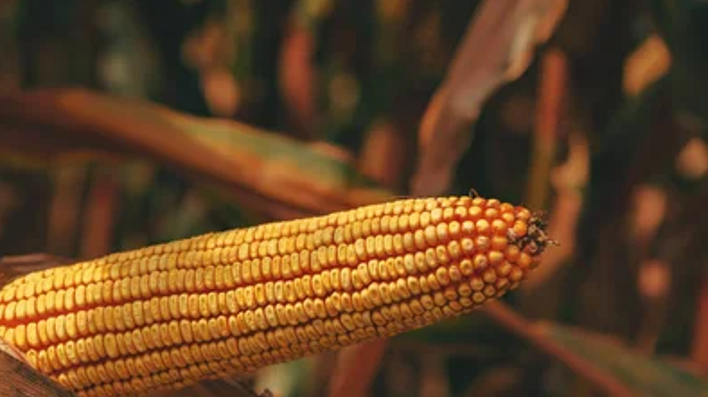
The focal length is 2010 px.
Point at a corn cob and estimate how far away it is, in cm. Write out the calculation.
Position in the image: (263, 295)
Edges: (4, 338), (543, 236)
Span in the image = sqrt((543 - 4)^2 + (338 - 236)^2) = 549 px
Physical span ≈ 17.5 cm
Depth = focal length * physical span / span in the image = 2010 * 17.5 / 549 = 64.1 cm
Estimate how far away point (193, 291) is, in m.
0.65
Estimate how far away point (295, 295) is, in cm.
63.1
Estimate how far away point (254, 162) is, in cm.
96.0
